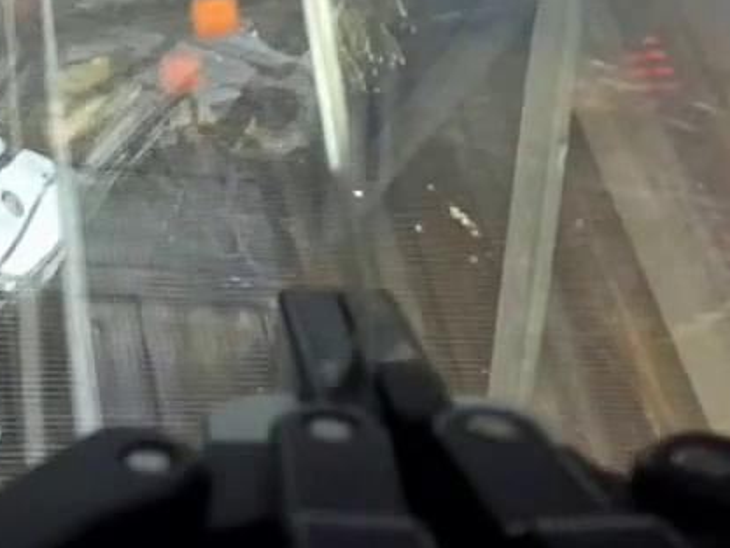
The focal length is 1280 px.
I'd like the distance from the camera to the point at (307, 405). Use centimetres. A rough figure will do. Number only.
14
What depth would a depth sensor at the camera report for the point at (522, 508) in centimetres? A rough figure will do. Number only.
12
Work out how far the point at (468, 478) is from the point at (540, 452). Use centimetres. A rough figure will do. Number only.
1
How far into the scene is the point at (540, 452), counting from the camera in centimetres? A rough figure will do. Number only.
13
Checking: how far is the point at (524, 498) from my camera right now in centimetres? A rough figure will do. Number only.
12
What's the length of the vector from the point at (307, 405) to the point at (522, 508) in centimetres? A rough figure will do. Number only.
3
